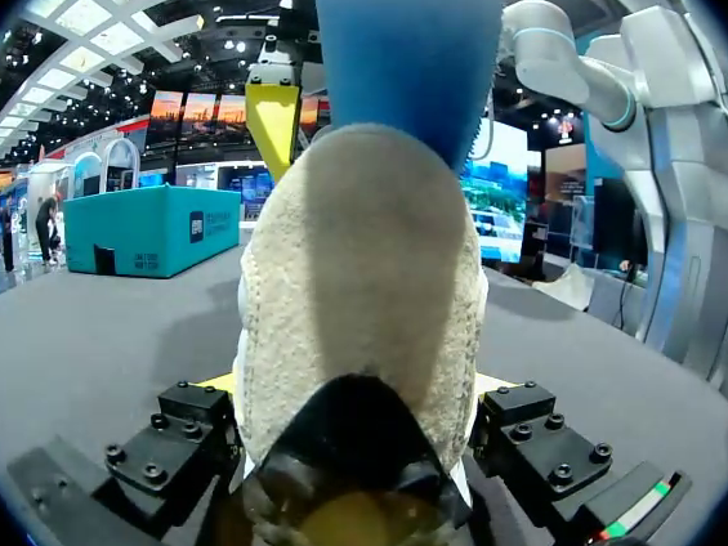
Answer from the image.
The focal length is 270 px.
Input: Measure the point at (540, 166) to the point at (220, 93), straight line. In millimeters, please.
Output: About 6694 millimeters apart.
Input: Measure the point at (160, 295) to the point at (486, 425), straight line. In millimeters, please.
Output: About 358 millimeters apart.
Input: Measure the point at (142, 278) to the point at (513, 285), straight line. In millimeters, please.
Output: About 622 millimeters apart.
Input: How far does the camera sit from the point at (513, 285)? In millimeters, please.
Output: Around 432 millimeters.
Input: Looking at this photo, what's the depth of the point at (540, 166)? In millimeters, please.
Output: 4286 millimeters.
